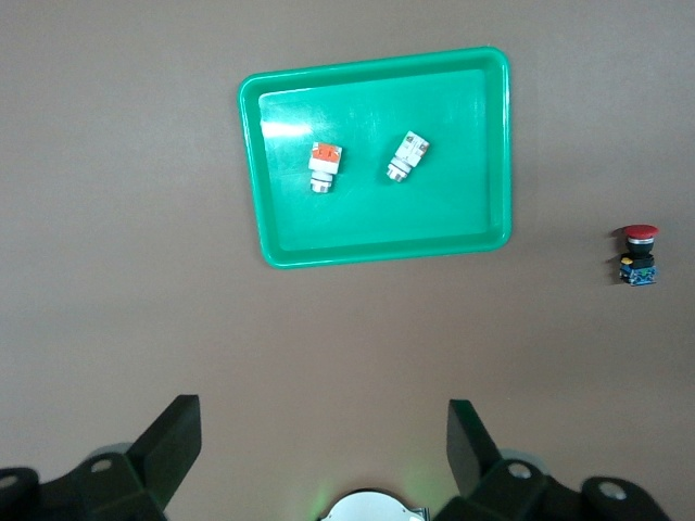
Input: What's the distance to the green tray from the camera position?
Output: Approximately 21.2 inches
Input: Where along the depth axis is the red-capped button, counting from the camera?
Output: Approximately 22.1 inches
Input: Do you know how wide the green tray is?
Output: Approximately 13.2 inches
